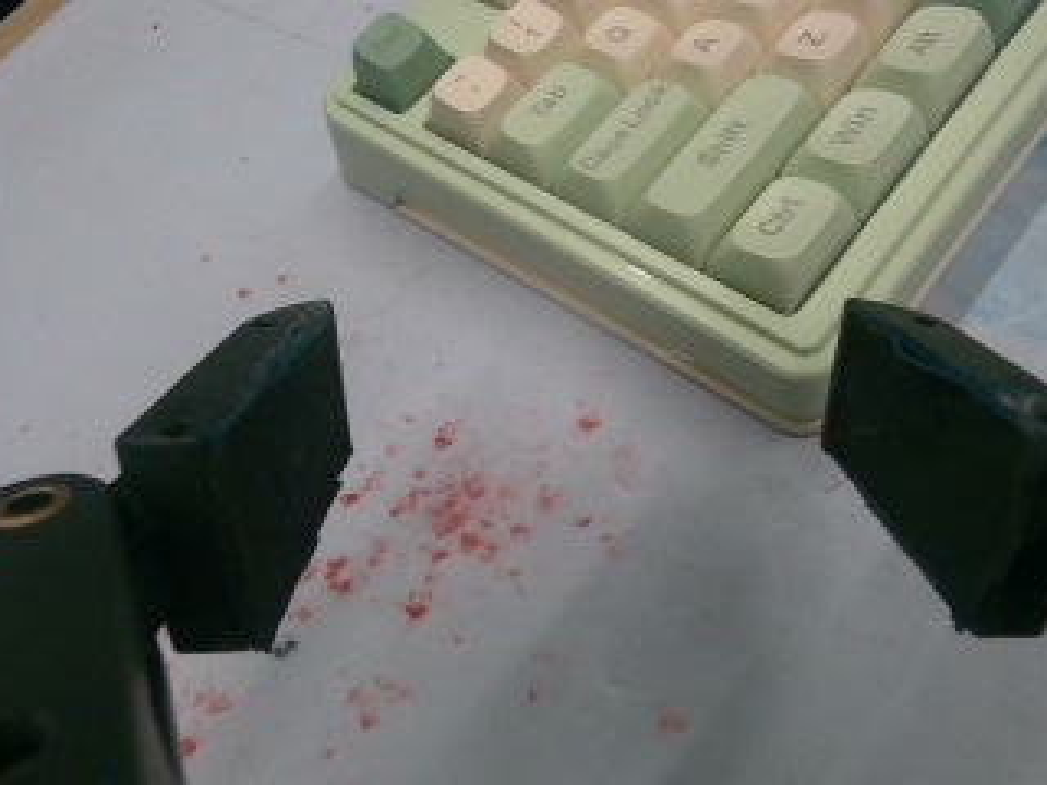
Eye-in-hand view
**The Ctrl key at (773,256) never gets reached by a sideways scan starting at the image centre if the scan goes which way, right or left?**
Left

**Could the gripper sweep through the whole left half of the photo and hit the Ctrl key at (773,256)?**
No

